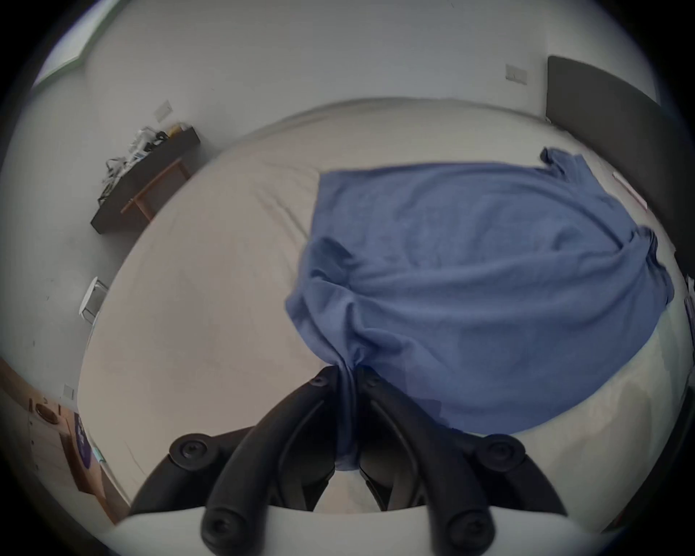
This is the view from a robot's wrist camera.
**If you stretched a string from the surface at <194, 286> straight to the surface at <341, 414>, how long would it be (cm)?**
about 26.4 centimeters

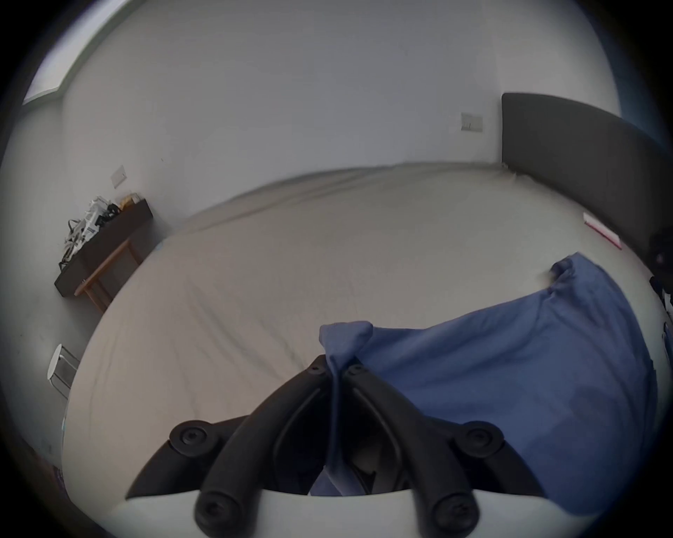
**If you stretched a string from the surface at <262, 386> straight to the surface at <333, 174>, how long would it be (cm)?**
about 87.9 centimeters

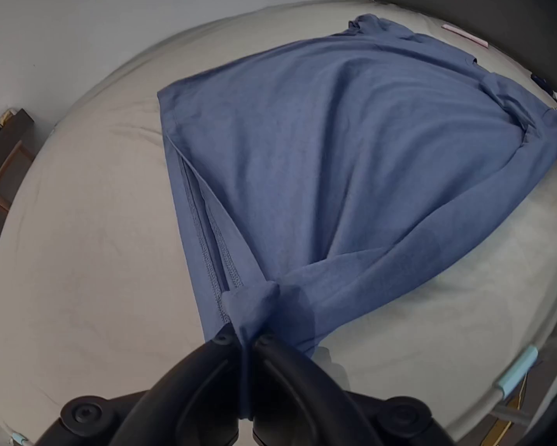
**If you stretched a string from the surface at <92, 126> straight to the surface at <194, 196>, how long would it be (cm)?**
about 52.0 centimeters

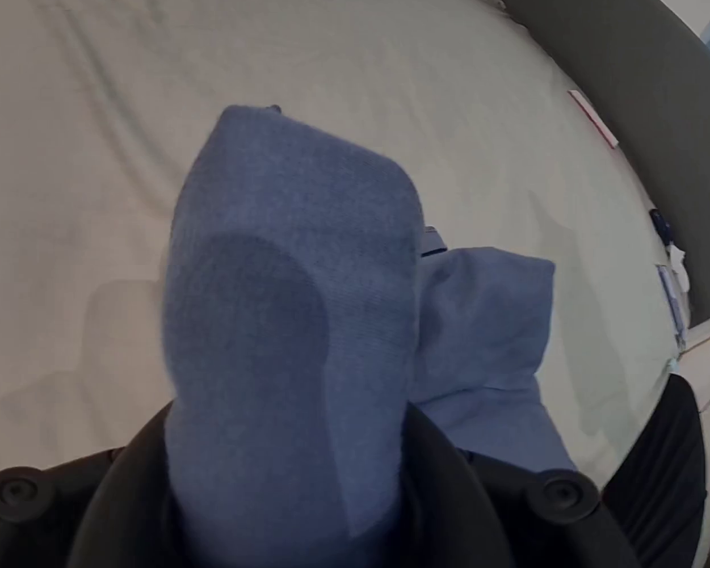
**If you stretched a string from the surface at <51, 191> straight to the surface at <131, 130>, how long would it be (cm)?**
about 5.9 centimeters

